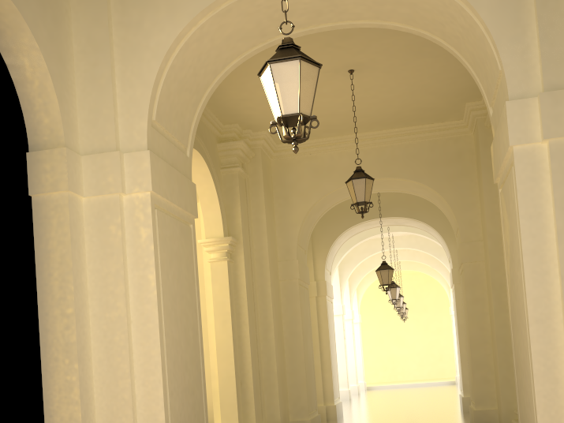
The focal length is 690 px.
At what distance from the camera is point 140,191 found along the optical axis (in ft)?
23.8

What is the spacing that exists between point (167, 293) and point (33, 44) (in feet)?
8.82

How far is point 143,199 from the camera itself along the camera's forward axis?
7.28 m

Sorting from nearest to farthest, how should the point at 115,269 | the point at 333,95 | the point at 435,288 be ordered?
the point at 115,269, the point at 333,95, the point at 435,288

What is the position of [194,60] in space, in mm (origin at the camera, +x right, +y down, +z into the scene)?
(-969, -1641, 8090)

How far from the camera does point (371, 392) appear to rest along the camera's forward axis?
3227cm

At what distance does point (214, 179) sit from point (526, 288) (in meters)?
8.25

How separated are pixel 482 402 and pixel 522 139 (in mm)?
9063

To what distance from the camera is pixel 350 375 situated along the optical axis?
31.7 meters

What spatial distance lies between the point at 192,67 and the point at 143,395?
3689 mm

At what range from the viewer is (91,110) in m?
7.48

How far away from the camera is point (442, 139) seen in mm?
15404

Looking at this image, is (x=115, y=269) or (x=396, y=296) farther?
(x=396, y=296)

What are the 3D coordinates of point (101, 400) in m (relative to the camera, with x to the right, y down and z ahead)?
(-1.84, 1.91, 6.84)

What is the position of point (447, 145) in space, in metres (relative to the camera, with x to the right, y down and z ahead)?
(3.58, -1.39, 15.35)

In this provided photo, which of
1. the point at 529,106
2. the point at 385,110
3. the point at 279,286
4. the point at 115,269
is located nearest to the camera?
the point at 529,106

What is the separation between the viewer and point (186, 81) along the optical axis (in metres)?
8.18

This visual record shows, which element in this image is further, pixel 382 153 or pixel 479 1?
pixel 382 153

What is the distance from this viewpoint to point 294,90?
17.5 feet

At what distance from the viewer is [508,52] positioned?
22.3 feet

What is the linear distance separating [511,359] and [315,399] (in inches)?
193

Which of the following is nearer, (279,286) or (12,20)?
(12,20)

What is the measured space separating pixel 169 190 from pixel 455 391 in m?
23.2
